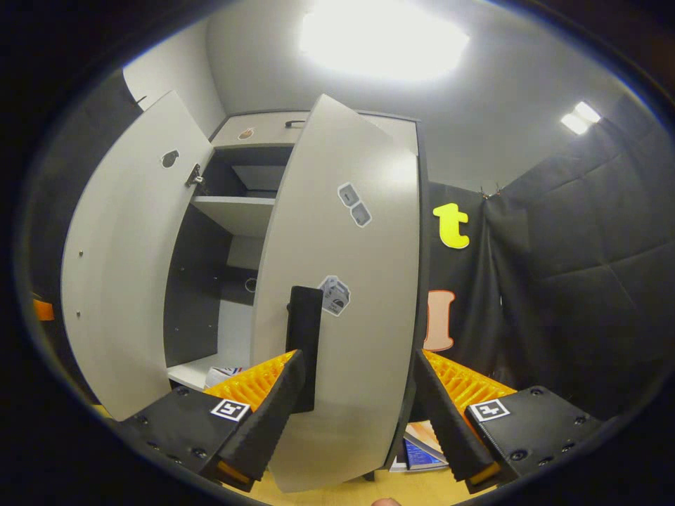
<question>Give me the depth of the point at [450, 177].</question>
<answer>Roughly 117.2 centimetres.</answer>
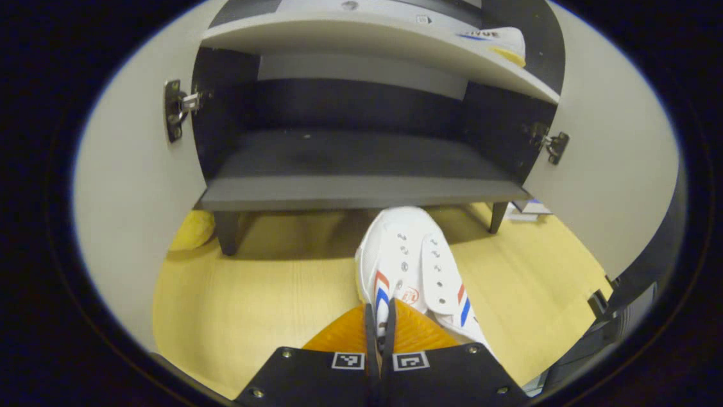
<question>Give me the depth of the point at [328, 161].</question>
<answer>Roughly 26.9 centimetres.</answer>
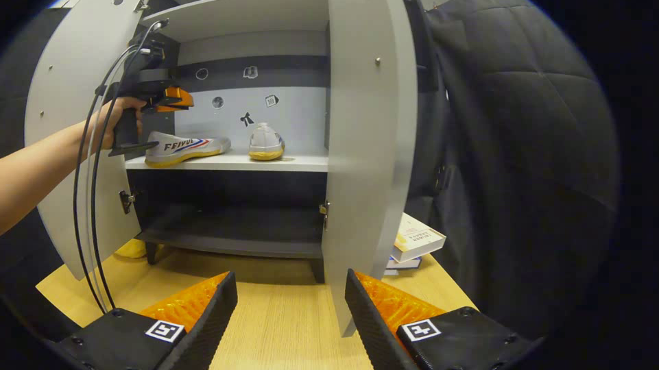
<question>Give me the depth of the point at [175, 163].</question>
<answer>Roughly 35.1 centimetres.</answer>
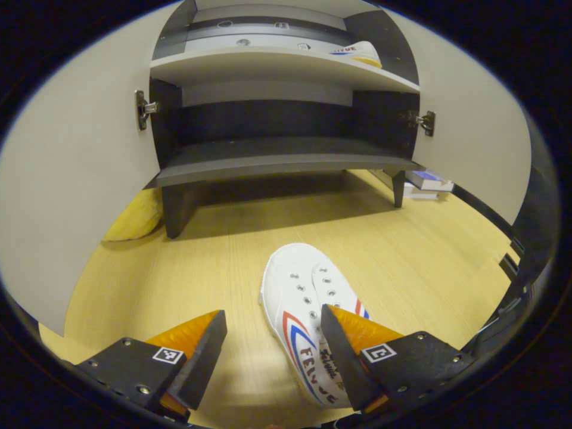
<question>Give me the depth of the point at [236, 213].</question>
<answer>Roughly 36.3 centimetres.</answer>
